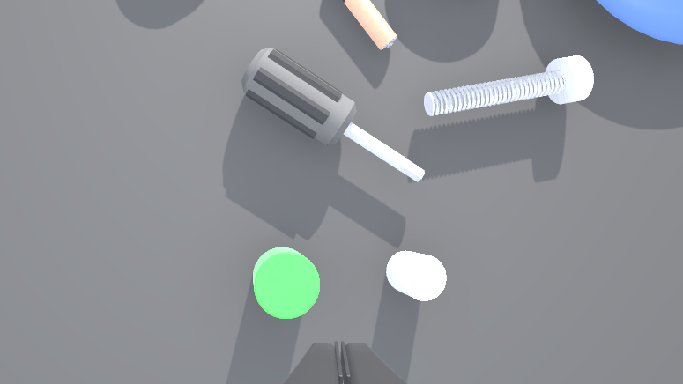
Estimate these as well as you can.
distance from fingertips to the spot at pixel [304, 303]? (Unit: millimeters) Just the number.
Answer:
74
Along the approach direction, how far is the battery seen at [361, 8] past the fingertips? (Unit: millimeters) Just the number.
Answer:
121
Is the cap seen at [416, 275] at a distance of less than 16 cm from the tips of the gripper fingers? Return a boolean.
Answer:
true
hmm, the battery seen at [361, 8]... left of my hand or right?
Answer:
right
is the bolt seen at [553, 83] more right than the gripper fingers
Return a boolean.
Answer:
true
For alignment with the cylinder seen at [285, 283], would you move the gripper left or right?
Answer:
left
